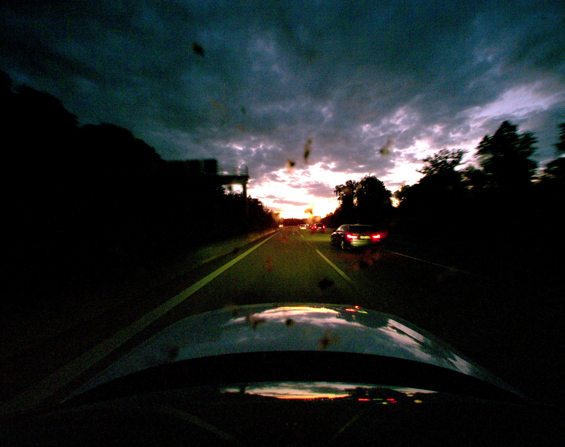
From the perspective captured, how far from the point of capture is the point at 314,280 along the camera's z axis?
17.8 ft

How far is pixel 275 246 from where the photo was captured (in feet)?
44.8

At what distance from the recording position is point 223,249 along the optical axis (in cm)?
1077

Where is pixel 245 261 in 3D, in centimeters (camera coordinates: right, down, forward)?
(-159, 150, 830)

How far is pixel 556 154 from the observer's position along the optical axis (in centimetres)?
5336

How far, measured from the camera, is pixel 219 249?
1032 cm

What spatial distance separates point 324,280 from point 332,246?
8.26 metres

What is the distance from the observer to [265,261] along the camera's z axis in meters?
8.11

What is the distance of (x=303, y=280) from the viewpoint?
18.0ft

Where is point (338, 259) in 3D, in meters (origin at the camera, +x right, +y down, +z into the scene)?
(2.07, 1.46, 8.35)

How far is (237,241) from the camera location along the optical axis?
1429 centimetres

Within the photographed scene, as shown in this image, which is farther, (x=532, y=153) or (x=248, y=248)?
(x=532, y=153)

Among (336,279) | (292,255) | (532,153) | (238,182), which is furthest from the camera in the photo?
(532,153)

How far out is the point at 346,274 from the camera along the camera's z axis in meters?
6.01

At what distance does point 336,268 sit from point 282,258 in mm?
2712

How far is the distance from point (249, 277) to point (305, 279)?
1548mm

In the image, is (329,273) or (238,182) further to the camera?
(238,182)

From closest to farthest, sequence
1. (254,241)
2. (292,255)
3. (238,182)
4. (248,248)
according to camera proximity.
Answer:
(292,255)
(248,248)
(254,241)
(238,182)

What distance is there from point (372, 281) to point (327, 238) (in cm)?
1510

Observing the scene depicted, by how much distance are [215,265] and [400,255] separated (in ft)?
25.9

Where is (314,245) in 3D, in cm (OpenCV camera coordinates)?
(186, 152, 1414)

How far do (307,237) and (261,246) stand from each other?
9.35 metres

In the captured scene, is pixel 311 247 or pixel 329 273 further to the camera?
pixel 311 247
